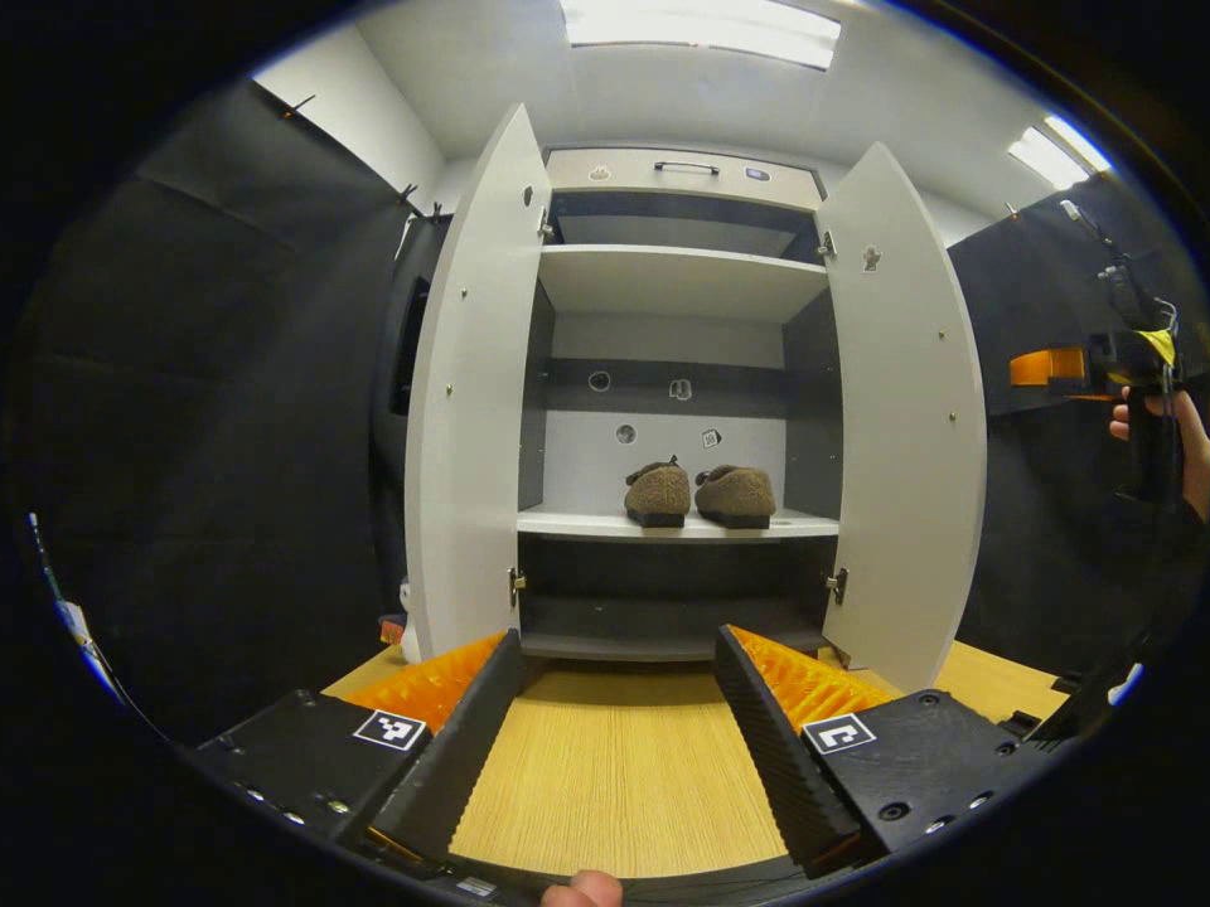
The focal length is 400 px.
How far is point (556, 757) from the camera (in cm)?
37.2
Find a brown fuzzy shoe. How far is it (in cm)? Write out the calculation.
Pixel: (657, 495)
Edge pixels: (625, 497), (687, 490)
Span in the image = √((687 - 625)² + (497 - 490)²) = 62 px
Actual span ≈ 8.1 cm
Distance = focal length · actual span / span in the image = 400 · 8.1 / 62 = 52.3 cm
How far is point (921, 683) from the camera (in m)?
0.280
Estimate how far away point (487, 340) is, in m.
0.379
